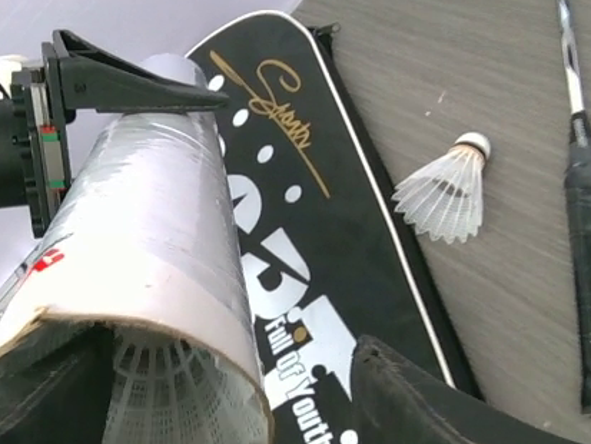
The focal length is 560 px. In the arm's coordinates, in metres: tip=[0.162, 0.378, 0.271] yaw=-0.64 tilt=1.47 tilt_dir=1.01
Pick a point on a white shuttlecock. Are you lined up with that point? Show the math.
White shuttlecock: pixel (440, 199)
Spot straight below the gripper: (229, 346)
Offset right in the picture ≈ 0.027 m
Offset up in the picture ≈ 0.193 m
Picture right, in the arm's axes = (cos(yaw), sin(yaw)) = (cos(-0.64), sin(-0.64)) = (0.802, -0.597)
Picture up, in the arm's axes = (-sin(yaw), cos(yaw)) = (0.597, 0.802)
Move = offset right * picture right + offset up * picture up = 0.027 * (0.802, -0.597) + 0.193 * (0.597, 0.802) = (0.137, 0.139) m
Target = tip + move = (0.162, 0.378) + (0.137, 0.139) = (0.299, 0.517) m
Distance to move = sqrt(0.137^2 + 0.139^2) = 0.195 m
Lined up (within 0.02 m)? 0.195 >= 0.02, so no
